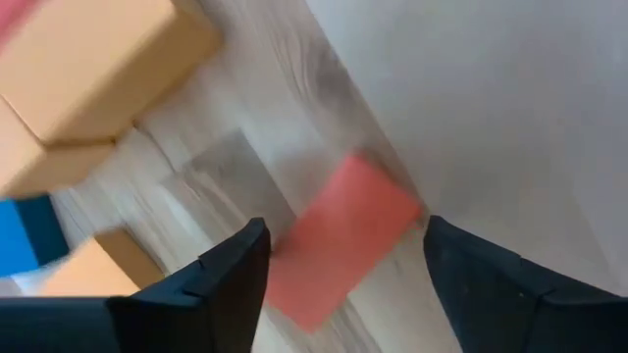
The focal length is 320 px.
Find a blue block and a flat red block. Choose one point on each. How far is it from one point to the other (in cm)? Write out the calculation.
Blue block: pixel (24, 240), depth: about 12.3 cm
Flat red block: pixel (338, 240), depth: about 10.8 cm
Difference in the image plane: about 12.2 cm
Depth difference = 12.3 - 10.8 = 1.5 cm
Distance = sqrt(difference in the image plane^2 + depth difference^2) = sqrt(12.2^2 + 1.5^2) = 12.3 cm
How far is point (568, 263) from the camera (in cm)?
10.8
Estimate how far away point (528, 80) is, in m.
0.100
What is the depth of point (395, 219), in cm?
10.6
